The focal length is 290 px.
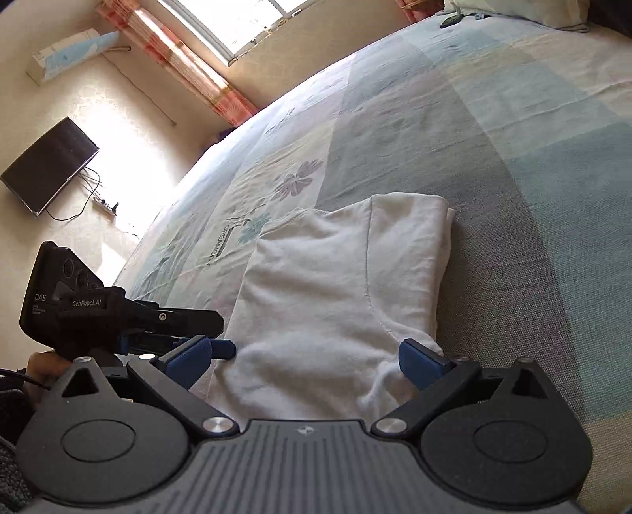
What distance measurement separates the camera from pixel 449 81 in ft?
1.21

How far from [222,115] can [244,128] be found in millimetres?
1277

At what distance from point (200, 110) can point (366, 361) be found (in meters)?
2.94

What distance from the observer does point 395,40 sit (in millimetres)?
841

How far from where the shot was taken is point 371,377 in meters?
0.16

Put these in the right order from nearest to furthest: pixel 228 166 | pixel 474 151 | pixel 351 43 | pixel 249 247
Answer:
pixel 474 151 → pixel 249 247 → pixel 228 166 → pixel 351 43

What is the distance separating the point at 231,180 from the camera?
0.76 m

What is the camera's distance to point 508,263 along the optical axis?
170 mm

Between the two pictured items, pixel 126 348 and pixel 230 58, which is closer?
pixel 126 348

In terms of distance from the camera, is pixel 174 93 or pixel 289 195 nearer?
pixel 289 195

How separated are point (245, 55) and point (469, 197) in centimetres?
265.1

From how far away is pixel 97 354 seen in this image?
181mm

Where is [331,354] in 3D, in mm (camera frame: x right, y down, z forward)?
(17, 55, 189)

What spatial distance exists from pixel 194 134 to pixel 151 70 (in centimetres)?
85.7

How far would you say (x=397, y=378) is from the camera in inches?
5.44

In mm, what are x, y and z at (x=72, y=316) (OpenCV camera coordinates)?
(-162, 31, 155)

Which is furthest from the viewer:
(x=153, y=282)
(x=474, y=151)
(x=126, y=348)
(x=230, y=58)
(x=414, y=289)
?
(x=230, y=58)

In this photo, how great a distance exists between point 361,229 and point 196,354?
0.564ft

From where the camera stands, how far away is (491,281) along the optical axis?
172 mm

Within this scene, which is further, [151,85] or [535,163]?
[151,85]

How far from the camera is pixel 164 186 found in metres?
2.15

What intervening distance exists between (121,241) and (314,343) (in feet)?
6.68

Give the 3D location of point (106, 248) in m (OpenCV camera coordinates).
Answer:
(-1.348, -0.154, 1.650)
